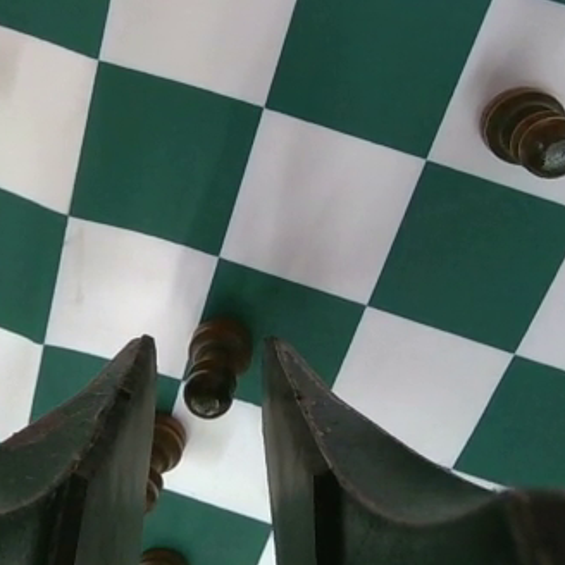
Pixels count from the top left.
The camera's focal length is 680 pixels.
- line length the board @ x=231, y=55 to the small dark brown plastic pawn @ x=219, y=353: 2.5 in.
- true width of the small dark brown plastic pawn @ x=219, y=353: 0.4 in.
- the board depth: 5.7 in.
